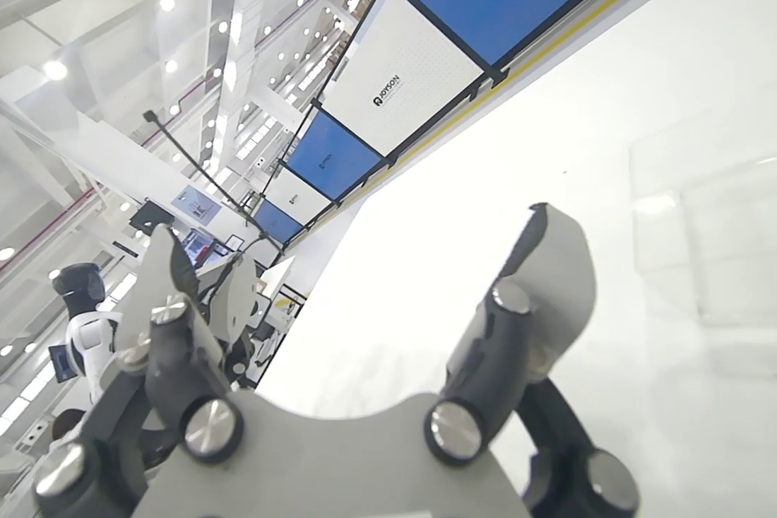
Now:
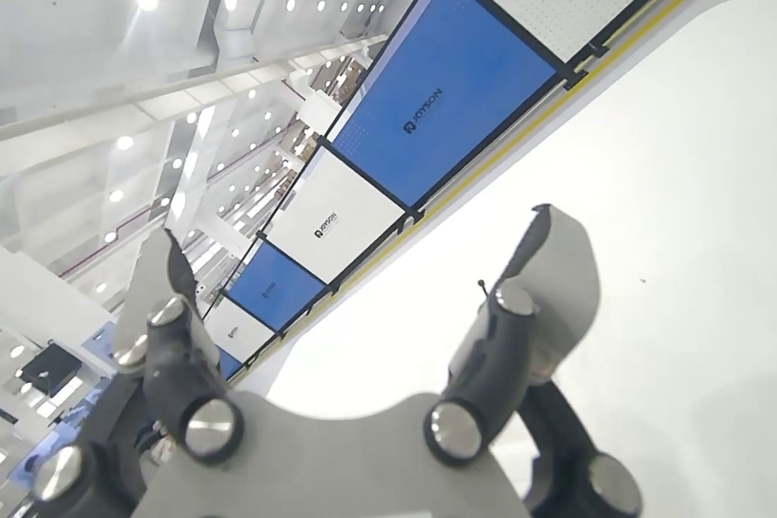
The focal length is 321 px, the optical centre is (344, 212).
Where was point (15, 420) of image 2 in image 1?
[137, 255]
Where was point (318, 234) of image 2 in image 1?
[377, 101]
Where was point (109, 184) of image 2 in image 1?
[162, 53]
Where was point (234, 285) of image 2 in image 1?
[290, 158]
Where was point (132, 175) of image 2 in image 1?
[181, 43]
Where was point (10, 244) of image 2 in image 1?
[94, 115]
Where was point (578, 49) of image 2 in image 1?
out of view
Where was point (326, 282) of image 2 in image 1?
[383, 154]
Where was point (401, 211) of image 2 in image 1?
[479, 71]
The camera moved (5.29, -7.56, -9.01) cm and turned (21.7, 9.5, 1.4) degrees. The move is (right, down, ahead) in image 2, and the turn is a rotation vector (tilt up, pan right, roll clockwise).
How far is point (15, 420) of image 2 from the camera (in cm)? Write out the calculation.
Match in image 1: (137, 255)
Lens distortion: too large to triangulate
Estimated depth ≈ 444.1 cm
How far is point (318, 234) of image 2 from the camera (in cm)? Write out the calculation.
Match in image 1: (377, 101)
Lens distortion: small
With the camera's turn undone = (377, 101) rotated by (-21.7, -9.5, -1.4) degrees = (322, 227)
Parallax in y = 227 − 234 = -7 px, too small to triangulate
Estimated depth ≈ 313.7 cm
